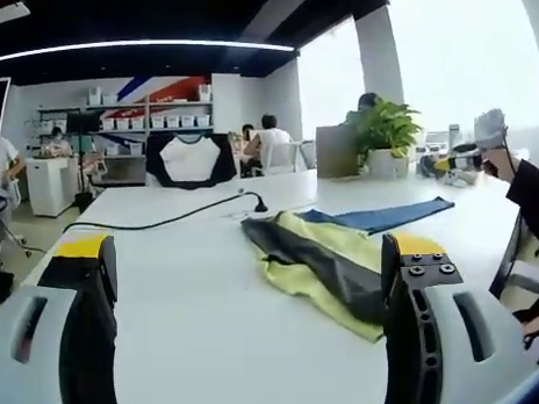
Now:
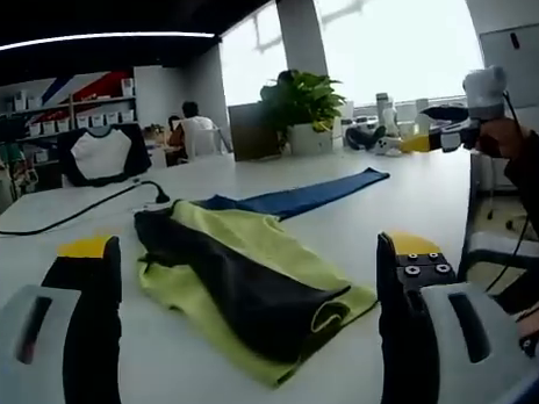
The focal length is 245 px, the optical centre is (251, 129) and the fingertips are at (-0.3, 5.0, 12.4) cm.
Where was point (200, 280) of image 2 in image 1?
[316, 275]
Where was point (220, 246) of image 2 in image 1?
[328, 251]
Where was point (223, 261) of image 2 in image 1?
[334, 262]
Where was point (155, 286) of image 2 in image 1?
[278, 278]
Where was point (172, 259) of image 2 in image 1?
[289, 259]
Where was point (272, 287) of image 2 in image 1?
[370, 280]
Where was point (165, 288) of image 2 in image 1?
[288, 280]
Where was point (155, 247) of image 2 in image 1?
[271, 249]
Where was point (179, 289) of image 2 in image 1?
[300, 281]
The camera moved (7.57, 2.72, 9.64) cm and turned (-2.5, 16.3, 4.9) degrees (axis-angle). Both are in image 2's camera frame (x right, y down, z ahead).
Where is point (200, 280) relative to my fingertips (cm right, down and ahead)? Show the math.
Match in image 1: (316, 275)
Lens distortion: too large to triangulate
Depth ≈ 22.3 cm
Right of the camera ≈ -5.5 cm
Down from the camera ≈ 16.3 cm
From the fingertips = (right, down, depth) - fingertips = (-5.5, 16.3, 22.3) - (-0.3, 5.0, 12.4) = (-5.2, 11.3, 9.9) cm
Between the fingers? no
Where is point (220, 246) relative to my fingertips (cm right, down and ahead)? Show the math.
Match in image 1: (328, 251)
Lens distortion: too large to triangulate
Depth ≈ 27.4 cm
Right of the camera ≈ -3.9 cm
Down from the camera ≈ 14.4 cm
From the fingertips = (right, down, depth) - fingertips = (-3.9, 14.4, 27.4) - (-0.3, 5.0, 12.4) = (-3.6, 9.4, 15.0) cm
Between the fingers? no
